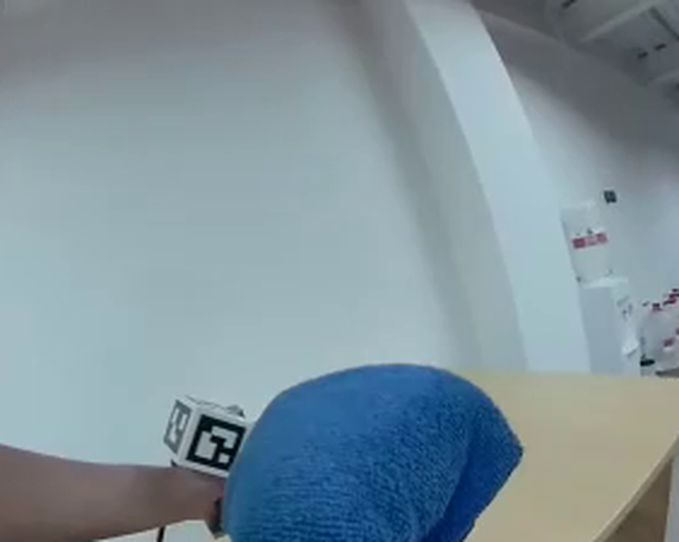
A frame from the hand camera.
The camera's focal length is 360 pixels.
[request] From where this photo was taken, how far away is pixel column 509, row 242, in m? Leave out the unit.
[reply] 1.463
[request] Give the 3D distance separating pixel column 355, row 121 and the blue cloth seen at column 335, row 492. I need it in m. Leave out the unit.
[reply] 1.622
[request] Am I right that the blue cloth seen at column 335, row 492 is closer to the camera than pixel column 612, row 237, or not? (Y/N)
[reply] Y
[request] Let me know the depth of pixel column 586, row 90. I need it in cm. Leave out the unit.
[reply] 271.7
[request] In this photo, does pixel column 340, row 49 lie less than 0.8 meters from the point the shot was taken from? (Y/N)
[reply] N
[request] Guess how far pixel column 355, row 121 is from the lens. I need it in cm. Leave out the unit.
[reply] 155.2
